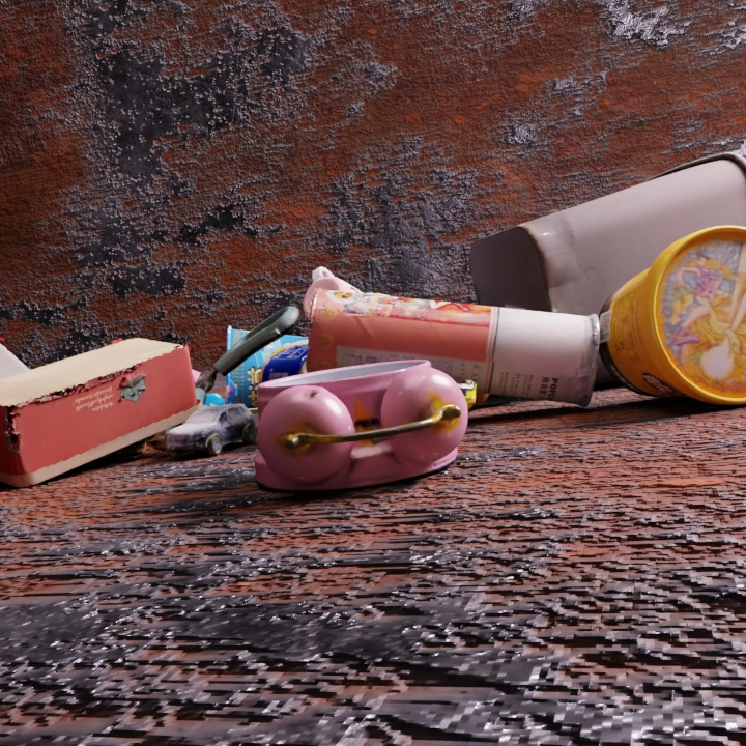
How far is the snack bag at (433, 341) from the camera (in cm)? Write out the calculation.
Edges: (350, 335), (492, 349)
Actual span parallel to the image plane ≈ 14.1 cm
Span in pixels = sqrt((492 - 350)^2 + (349 - 335)^2) = 143 px
Focal length ≈ 950 px
Depth = focal length * actual span / span in pixels = 950 * 14.1 / 143 = 93.7 cm
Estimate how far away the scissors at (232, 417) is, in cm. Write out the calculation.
Edges: (288, 305), (201, 451)
Actual span parallel to the image plane ≈ 15.2 cm
Span in pixels = sqrt((288 - 201)^2 + (451 - 305)^2) = 170 px
Depth = focal length * actual span / span in pixels = 950 * 15.2 / 170 = 84.9 cm
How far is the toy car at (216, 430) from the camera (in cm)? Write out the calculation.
Edges: (165, 433), (256, 429)
Actual span parallel to the image plane ≈ 7.0 cm
Span in pixels = sqrt((256 - 165)^2 + (433 - 429)^2) = 91 px
Depth = focal length * actual span / span in pixels = 950 * 7.0 / 91 = 73.1 cm
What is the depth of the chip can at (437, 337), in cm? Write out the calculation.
Edges: (309, 329), (598, 361)
Actual span parallel to the image plane ≈ 22.3 cm
Span in pixels = sqrt((598 - 309)^2 + (361 - 329)^2) = 291 px
Depth = focal length * actual span / span in pixels = 950 * 22.3 / 291 = 72.8 cm
